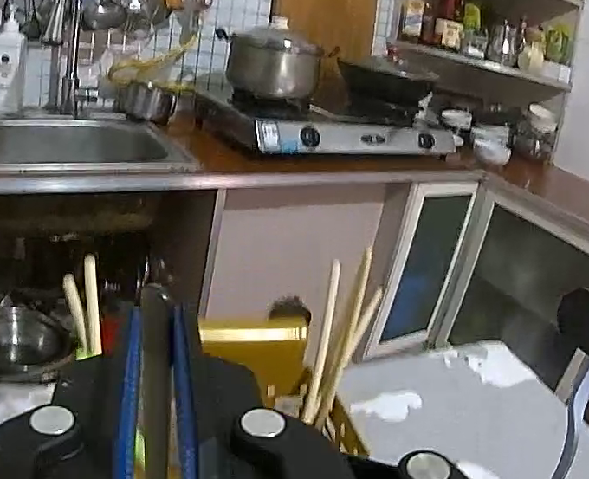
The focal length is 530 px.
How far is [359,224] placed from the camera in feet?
4.753

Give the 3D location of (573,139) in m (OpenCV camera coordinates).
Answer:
(1.097, -0.341, 1.831)

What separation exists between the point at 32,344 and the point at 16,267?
31.5 cm

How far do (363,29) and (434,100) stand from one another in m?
0.475

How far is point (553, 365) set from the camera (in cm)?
144.4

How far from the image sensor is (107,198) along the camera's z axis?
3.397ft

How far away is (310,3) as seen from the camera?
64.19 inches

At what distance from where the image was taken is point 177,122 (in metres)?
1.384

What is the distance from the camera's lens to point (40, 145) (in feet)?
3.406

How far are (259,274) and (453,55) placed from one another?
3.549 ft

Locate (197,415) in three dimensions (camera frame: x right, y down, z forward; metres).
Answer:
(-0.015, 0.029, 0.083)

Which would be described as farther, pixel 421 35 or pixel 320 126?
pixel 421 35

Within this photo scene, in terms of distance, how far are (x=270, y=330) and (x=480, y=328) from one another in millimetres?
1515

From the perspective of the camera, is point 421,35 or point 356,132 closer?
point 356,132

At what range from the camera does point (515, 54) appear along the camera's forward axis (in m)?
1.750

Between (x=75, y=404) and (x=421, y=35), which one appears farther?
(x=421, y=35)

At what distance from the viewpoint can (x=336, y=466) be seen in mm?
73
